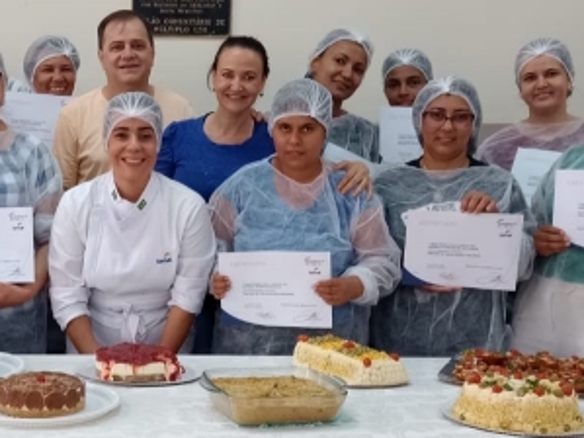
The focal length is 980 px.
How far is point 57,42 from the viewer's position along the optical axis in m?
4.80

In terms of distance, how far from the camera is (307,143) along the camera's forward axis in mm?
3498

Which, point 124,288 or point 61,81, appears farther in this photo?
point 61,81

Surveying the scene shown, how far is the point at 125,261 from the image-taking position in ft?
11.0

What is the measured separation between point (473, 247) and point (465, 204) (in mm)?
161

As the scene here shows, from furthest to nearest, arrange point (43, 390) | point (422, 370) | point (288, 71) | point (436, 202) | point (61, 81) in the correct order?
point (288, 71) → point (61, 81) → point (436, 202) → point (422, 370) → point (43, 390)

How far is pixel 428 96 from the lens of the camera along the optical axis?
383 centimetres

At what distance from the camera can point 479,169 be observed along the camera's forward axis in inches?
149

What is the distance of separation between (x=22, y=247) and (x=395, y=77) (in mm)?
2450

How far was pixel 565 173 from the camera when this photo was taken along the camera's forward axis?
3.63 m

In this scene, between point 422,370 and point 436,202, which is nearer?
point 422,370

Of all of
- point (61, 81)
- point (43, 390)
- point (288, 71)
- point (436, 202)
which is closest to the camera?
point (43, 390)

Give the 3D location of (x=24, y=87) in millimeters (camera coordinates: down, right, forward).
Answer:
(-674, -1356, 4867)

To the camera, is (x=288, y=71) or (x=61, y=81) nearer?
(x=61, y=81)

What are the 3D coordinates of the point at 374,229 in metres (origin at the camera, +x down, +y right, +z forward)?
(0.04, 0.28, 3.56)

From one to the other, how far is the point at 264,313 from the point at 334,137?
5.28ft

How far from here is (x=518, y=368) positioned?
2.93 metres

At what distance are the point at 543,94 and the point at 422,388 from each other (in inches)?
76.0

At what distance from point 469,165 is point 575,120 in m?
0.90

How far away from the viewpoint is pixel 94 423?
2.39 meters

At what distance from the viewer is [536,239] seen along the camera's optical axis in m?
3.70

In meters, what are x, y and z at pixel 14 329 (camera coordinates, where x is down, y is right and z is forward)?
(0.40, -1.00, 3.42)

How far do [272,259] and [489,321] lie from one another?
37.0 inches
